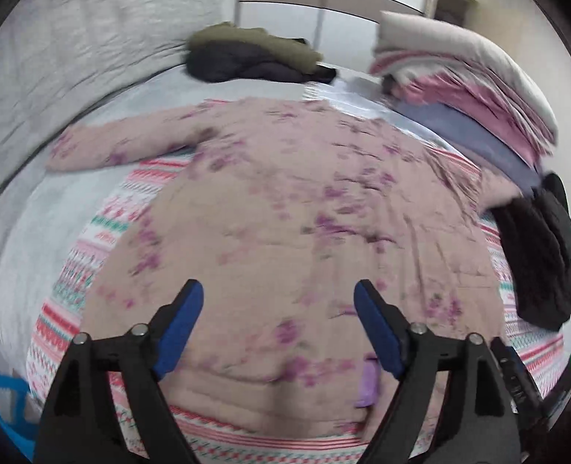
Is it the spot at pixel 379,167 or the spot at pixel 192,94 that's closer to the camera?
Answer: The spot at pixel 379,167.
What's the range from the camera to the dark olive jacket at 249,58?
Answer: 606 mm.
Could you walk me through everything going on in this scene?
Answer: A long-sleeved, dusty pink garment with a purple floral pattern is spread out on a bed, over bedding with red, green and white stripes. Folded olive and black items lie behind it, with a stack of pillows or bedding at the back right and something black at the right edge. Dark gripper fingers with blue pads reach in from the bottom of the view.
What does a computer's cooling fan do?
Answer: It moves air to carry heat away from the parts inside so they don't overheat.
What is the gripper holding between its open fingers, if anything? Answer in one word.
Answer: Nothing
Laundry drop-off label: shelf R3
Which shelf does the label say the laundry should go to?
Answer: Shelf R3
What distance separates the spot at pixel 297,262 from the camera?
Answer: 240 mm.
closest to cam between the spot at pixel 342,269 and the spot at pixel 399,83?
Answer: The spot at pixel 342,269.
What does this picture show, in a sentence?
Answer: It shows a floral long-sleeved garment laid flat on a bed, seen from behind open gripper fingers.
